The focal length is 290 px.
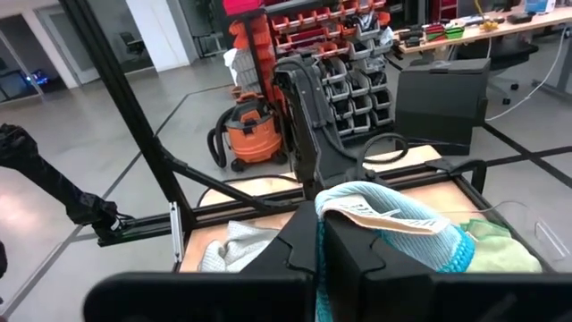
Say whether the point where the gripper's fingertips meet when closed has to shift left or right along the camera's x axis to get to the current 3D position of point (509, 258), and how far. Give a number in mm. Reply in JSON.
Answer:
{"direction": "right", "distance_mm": 382}

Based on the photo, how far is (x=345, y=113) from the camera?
2.359 m

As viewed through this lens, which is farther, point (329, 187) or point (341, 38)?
point (341, 38)

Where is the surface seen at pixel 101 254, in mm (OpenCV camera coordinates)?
(-1319, 652, 2031)

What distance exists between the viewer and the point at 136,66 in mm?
6134

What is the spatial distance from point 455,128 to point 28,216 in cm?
371.5

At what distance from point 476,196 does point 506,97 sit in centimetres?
268.3

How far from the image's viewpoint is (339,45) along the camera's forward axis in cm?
219.0

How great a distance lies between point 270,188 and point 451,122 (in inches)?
63.85

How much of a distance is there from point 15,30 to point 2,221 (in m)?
4.104

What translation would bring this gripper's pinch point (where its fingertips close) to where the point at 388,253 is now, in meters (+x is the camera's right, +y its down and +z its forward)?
(0.012, 0.002, -0.044)

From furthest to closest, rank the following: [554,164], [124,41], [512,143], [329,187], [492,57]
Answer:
[124,41] → [492,57] → [512,143] → [554,164] → [329,187]

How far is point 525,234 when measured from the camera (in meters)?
0.533

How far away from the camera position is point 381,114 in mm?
2460

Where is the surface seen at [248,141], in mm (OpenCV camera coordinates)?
(-334, -178, 2473)

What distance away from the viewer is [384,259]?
63mm

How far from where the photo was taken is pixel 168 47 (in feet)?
18.666

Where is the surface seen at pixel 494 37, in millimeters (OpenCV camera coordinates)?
(1613, -975, 2218)

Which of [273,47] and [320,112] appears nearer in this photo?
[320,112]

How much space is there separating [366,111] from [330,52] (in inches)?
22.74

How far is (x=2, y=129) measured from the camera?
0.574 metres

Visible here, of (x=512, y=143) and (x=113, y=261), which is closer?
(x=113, y=261)

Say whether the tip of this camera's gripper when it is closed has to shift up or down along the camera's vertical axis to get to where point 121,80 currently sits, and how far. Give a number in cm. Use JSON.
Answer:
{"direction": "up", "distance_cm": 18.5}

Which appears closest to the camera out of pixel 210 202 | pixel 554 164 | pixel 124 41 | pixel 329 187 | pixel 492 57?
pixel 329 187

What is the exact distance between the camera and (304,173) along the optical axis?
27.96 inches

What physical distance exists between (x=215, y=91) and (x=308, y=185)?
439.8 centimetres

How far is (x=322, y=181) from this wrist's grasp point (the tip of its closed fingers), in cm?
30.4
